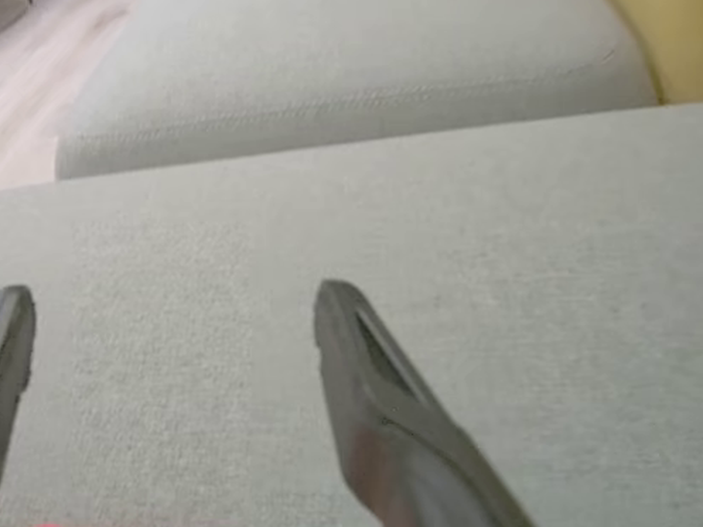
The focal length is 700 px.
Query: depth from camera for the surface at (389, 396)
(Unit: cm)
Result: It's 9.0cm away.
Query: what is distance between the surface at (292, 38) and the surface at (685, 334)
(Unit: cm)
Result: ~47.5cm
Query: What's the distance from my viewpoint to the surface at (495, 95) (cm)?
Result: 63.0cm, roughly.
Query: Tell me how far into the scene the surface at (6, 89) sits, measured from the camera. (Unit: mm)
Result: Its depth is about 1697mm.
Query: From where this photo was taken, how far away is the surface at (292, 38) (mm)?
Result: Maybe 683mm.
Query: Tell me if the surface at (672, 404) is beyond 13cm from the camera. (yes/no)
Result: yes
